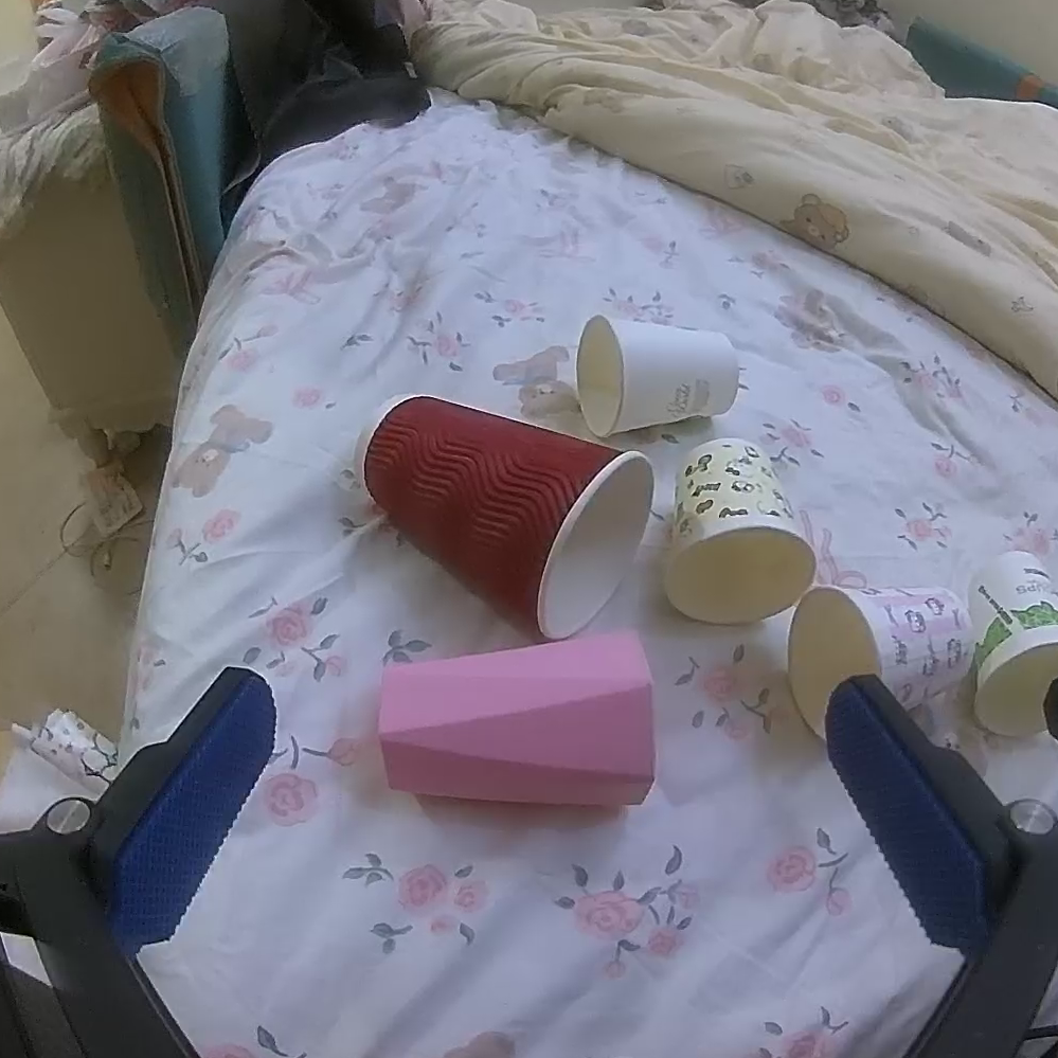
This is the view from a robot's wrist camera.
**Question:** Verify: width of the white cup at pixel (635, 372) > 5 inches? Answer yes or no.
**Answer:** no

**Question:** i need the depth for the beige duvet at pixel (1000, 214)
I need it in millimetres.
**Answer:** Maybe 560 millimetres.

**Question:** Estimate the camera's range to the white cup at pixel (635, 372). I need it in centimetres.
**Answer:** The camera is 34.3 centimetres from the white cup at pixel (635, 372).

